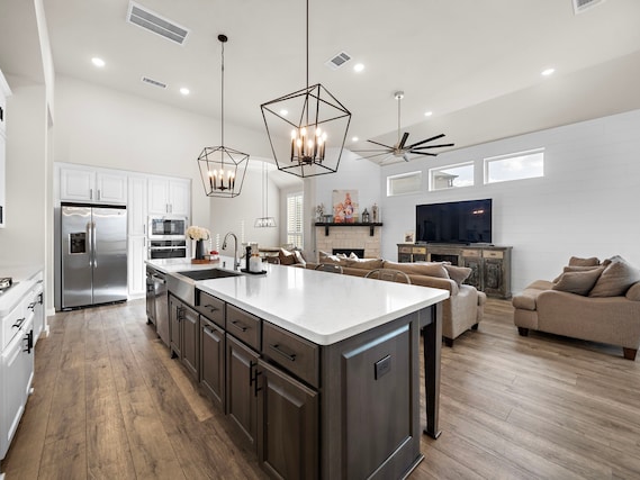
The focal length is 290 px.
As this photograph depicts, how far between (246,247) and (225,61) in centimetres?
305

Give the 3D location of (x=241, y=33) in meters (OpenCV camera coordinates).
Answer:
(-0.97, -2.52, 3.45)

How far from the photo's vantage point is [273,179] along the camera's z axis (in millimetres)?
9858

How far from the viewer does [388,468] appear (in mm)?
1375

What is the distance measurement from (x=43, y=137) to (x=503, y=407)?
5279 mm

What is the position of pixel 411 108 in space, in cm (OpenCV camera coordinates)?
(170, -248, 550)

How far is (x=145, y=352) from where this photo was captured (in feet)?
9.52

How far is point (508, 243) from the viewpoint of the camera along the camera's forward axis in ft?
19.6

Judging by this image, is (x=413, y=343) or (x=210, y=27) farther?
(x=210, y=27)

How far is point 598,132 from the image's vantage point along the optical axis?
16.5ft

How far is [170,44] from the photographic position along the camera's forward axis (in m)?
3.64

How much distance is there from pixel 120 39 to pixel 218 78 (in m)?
1.30

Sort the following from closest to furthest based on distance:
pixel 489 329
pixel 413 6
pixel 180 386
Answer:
pixel 180 386 < pixel 413 6 < pixel 489 329

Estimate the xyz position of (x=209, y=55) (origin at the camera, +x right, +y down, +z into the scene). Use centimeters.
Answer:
(-153, -254, 387)

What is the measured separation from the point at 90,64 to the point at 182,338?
4.43 metres

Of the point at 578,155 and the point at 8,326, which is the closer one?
the point at 8,326

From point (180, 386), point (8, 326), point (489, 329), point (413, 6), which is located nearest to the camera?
point (8, 326)

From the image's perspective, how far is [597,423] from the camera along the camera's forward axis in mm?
1988

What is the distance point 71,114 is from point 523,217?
27.0 feet

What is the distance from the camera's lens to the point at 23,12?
235cm

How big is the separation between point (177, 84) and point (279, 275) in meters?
4.16

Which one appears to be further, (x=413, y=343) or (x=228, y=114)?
(x=228, y=114)

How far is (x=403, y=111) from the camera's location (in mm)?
5659
